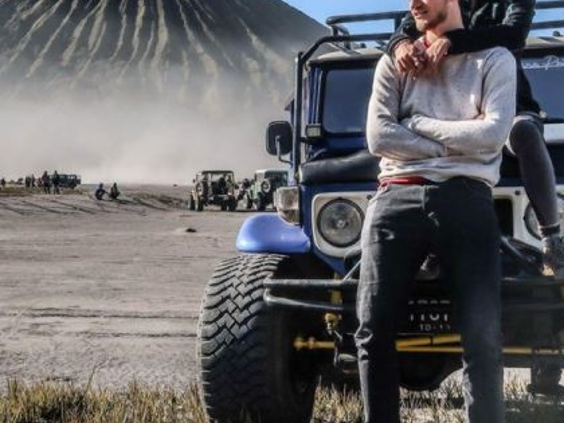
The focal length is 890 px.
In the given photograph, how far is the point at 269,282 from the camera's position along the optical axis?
384 centimetres

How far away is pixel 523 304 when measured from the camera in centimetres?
354

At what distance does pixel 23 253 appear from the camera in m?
17.0

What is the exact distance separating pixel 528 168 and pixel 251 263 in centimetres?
142

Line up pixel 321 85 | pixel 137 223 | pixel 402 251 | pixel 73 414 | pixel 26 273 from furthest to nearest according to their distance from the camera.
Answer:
pixel 137 223, pixel 26 273, pixel 321 85, pixel 73 414, pixel 402 251

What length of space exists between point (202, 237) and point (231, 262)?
17198mm

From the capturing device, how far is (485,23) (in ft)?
12.4

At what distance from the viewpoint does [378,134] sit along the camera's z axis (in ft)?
10.8

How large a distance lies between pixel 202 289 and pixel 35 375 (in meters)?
5.24

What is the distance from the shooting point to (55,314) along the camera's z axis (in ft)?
30.8

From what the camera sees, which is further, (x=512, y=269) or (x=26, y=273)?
(x=26, y=273)

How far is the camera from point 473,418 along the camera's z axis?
10.8 ft

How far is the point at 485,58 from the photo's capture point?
328cm

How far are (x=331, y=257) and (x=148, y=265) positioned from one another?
36.0 feet

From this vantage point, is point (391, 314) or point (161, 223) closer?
point (391, 314)

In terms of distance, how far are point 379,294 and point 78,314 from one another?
6.70 metres

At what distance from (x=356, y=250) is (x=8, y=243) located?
16699mm

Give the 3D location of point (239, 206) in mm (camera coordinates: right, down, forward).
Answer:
(-1951, -263, 40967)

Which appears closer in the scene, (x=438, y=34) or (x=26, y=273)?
(x=438, y=34)

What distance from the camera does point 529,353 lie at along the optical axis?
3.74 meters

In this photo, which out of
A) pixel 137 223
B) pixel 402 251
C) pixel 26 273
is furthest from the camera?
pixel 137 223

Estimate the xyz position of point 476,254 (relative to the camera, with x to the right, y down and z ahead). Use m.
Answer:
(0.68, 0.15, 3.20)

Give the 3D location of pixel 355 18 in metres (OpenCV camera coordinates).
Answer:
(0.47, -1.23, 5.59)
